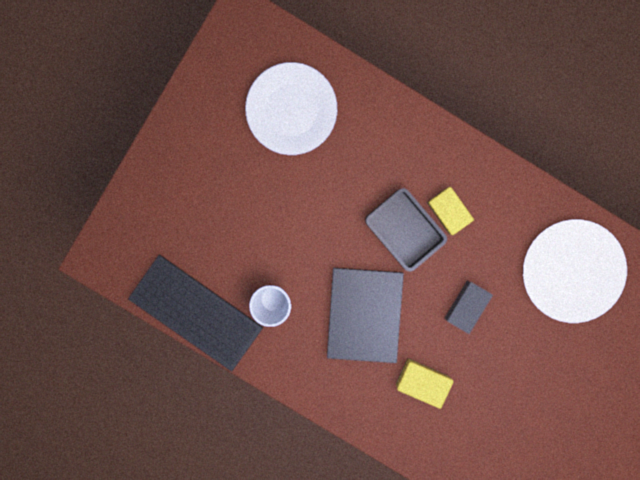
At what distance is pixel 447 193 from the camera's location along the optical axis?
138.4cm

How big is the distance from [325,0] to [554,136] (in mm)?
908

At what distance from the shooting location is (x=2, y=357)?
2098 millimetres

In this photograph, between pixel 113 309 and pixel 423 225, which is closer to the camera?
pixel 423 225

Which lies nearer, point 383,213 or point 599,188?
point 383,213

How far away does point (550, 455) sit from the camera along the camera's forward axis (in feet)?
4.77

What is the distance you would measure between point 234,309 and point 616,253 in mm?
908

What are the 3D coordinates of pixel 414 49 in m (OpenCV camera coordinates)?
(0.321, -0.648, 2.042)

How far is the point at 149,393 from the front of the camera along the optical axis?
6.908 feet

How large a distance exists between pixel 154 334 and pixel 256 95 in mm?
1059

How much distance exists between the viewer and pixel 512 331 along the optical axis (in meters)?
1.44

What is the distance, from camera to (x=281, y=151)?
1.39 metres

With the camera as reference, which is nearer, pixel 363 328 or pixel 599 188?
pixel 363 328

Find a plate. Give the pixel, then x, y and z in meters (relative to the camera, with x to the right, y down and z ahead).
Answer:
(575, 271), at (0.606, 0.075, 1.425)

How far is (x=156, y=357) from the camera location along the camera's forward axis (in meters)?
2.10

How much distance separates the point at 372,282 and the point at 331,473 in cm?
102.3

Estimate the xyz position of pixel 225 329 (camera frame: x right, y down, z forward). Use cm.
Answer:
(-22.3, 21.1, 141.8)

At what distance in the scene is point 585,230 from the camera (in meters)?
1.41

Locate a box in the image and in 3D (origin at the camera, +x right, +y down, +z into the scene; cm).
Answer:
[365, 315], at (10.7, 17.7, 141.0)
